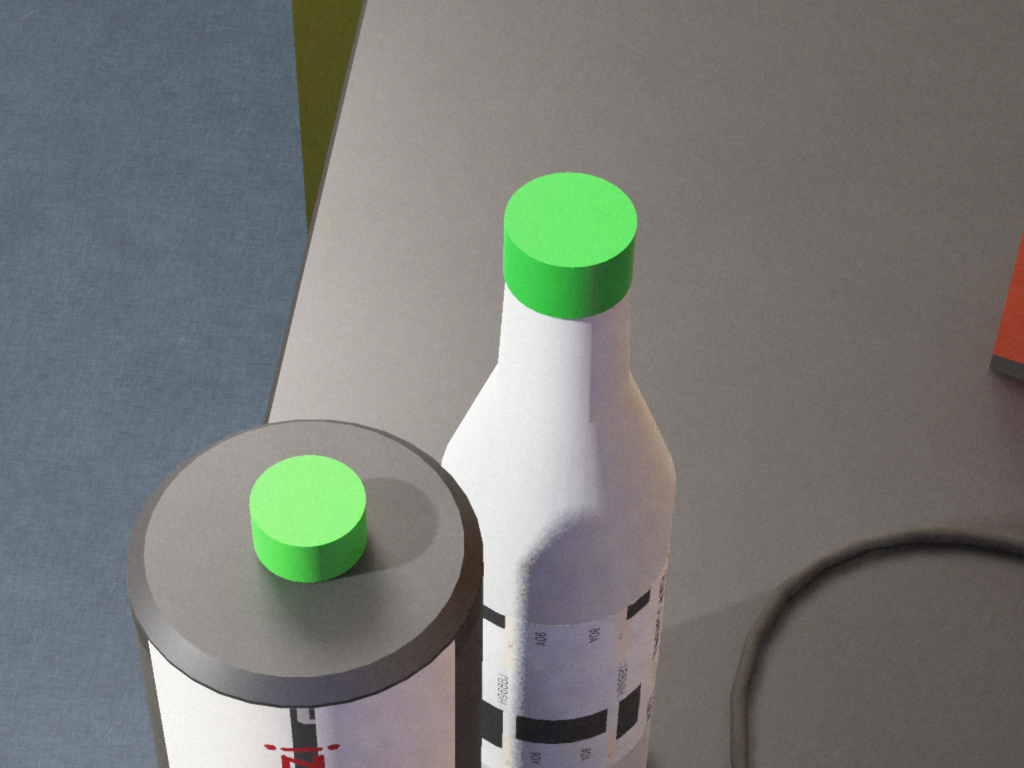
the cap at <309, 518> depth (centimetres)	49.1
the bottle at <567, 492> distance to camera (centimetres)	59.0
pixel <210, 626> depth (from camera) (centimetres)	48.9
